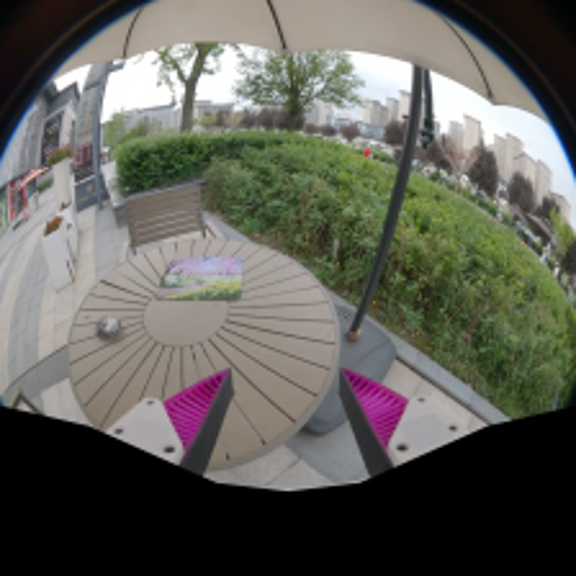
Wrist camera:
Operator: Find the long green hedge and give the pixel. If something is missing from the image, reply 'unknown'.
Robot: (345, 201)
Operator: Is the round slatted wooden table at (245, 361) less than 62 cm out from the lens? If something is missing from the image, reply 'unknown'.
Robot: Yep.
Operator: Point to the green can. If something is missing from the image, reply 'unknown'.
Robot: unknown
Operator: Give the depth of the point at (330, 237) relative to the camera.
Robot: About 203 cm.
